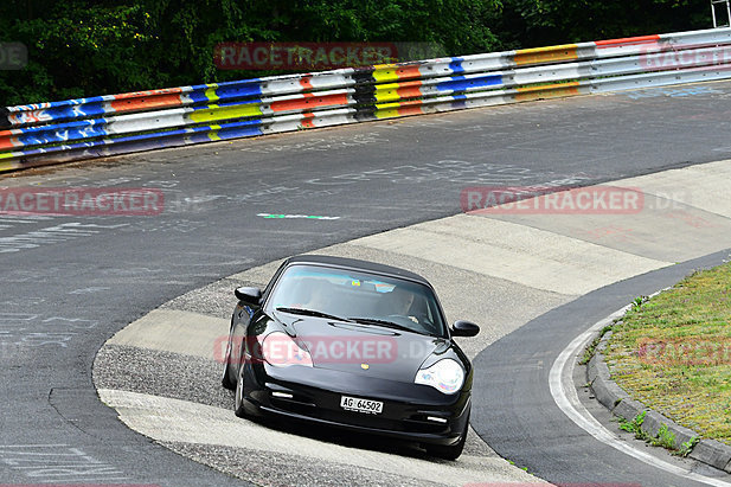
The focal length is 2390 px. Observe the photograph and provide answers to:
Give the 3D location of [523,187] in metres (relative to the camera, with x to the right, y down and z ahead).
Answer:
(2.66, -0.94, 40.47)

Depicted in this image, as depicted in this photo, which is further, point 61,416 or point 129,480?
point 61,416

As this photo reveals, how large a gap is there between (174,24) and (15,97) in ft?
12.9

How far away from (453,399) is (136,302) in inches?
363

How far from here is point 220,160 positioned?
4358cm

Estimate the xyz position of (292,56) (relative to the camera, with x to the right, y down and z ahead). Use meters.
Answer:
(-1.68, -4.28, 54.74)

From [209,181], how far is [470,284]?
927 cm

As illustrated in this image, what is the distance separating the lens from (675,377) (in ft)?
76.6

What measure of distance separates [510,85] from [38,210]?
20.0 metres

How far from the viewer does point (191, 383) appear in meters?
21.9

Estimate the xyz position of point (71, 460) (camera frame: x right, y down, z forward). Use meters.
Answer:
(-1.90, 1.40, 15.47)

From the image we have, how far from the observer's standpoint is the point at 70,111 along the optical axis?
4310 centimetres

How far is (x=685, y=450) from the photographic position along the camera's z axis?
19.6 meters

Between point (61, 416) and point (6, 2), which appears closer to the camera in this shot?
point (61, 416)

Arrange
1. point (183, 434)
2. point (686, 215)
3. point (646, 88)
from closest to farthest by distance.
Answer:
point (183, 434), point (686, 215), point (646, 88)

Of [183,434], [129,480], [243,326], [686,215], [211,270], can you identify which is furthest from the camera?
[686,215]

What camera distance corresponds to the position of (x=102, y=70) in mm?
53589

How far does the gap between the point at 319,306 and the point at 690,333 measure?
700cm

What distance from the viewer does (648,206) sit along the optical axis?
39.2m

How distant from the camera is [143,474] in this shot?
14967 mm

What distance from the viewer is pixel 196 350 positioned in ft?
81.1

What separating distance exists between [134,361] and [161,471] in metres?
7.35
